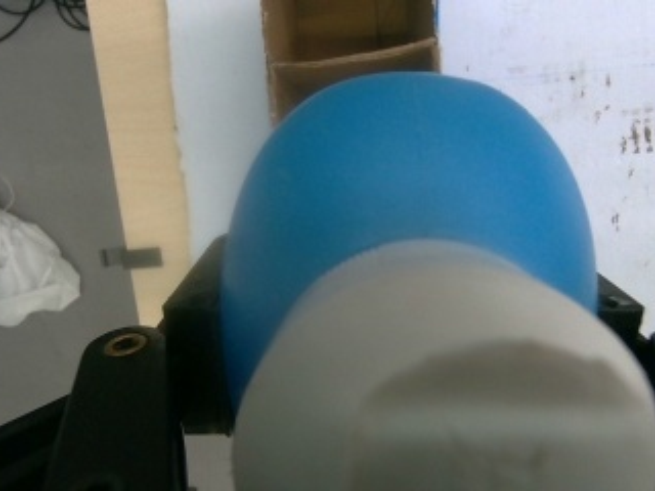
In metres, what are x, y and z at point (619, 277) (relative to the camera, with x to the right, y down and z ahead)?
(0.283, 0.031, 0.421)

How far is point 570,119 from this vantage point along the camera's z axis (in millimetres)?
400

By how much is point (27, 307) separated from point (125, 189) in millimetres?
971

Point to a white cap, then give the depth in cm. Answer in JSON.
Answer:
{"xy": [447, 377], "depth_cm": 5.3}

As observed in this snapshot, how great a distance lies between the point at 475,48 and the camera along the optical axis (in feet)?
1.30

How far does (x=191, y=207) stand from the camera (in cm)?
46.0

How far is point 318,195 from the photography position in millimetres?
80

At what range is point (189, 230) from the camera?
18.38 inches

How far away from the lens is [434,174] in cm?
7.8

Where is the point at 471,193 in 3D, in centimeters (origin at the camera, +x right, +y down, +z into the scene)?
(2.5, -0.9, 7.7)

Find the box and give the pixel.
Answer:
(348,46)

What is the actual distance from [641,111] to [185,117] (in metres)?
0.43

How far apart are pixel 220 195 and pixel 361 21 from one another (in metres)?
0.21

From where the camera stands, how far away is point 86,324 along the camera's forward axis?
1.22 meters

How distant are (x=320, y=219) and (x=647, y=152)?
444mm

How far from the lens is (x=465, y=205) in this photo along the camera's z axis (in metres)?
0.08

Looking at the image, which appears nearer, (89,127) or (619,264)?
(619,264)

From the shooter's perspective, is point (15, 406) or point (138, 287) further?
point (15, 406)

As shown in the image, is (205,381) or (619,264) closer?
(205,381)
